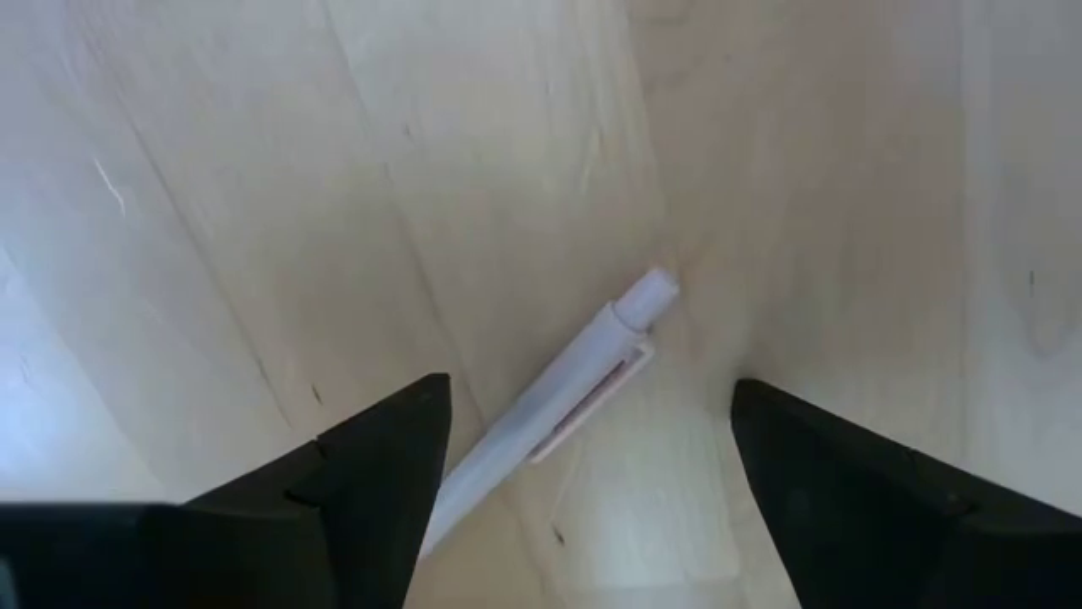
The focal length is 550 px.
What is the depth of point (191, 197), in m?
0.103
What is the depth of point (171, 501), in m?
0.140
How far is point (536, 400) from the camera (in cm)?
10.8
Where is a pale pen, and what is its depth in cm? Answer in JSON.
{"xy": [575, 398], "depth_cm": 10.6}
